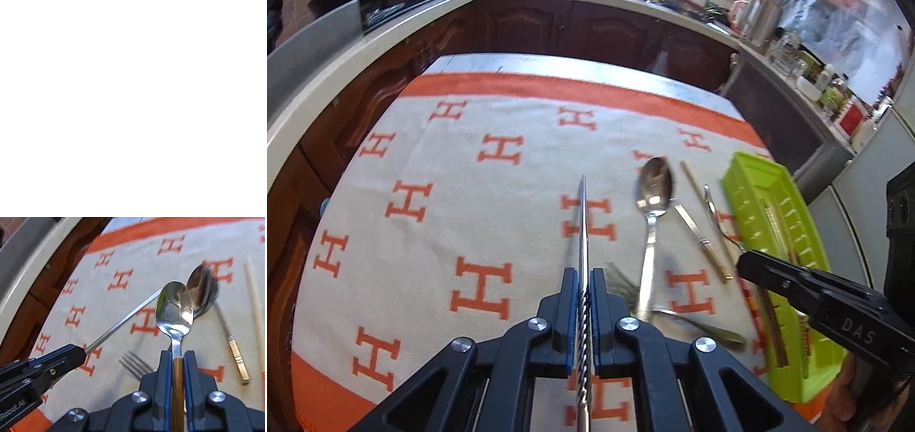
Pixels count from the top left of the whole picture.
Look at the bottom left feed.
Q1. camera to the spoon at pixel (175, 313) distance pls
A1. The spoon at pixel (175, 313) sits about 5.5 in away.

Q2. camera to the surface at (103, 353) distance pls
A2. The surface at (103, 353) sits about 11.5 in away.

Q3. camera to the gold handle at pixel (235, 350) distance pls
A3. The gold handle at pixel (235, 350) sits about 7.0 in away.

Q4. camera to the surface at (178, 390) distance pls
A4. The surface at (178, 390) sits about 4.1 in away.

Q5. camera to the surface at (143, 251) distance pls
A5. The surface at (143, 251) sits about 14.5 in away.

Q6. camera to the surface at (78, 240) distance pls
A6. The surface at (78, 240) sits about 23.9 in away.

